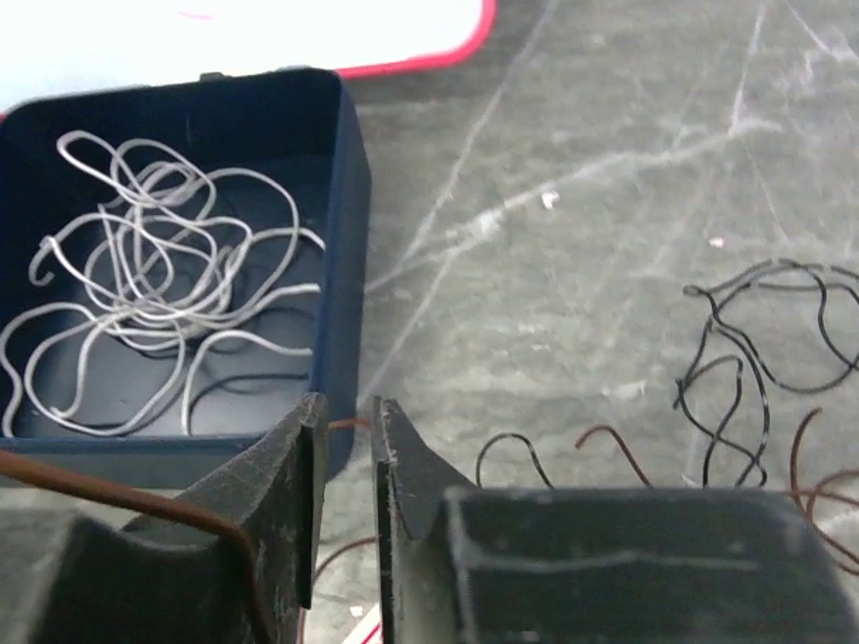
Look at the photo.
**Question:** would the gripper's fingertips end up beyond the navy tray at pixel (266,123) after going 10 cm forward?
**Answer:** No.

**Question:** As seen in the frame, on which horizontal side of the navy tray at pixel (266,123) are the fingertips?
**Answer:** Right.

